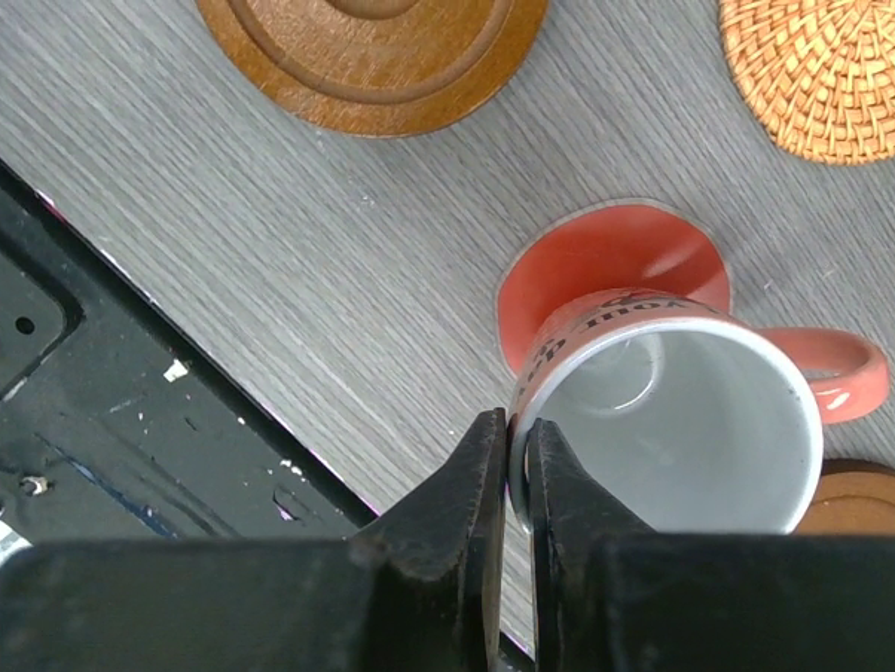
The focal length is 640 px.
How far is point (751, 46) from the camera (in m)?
0.204
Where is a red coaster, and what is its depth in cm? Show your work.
Position in the image: (619, 246)
Opposite edges: (498, 306), (712, 244)
Apparent size = sqrt((712 - 498)^2 + (306 - 244)^2) = 223 px
Physical size ≈ 7.9 cm
Distance = focal length * physical size / apparent size = 640 * 7.9 / 223 = 22.7 cm
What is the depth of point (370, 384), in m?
0.241
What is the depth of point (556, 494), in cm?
9.5
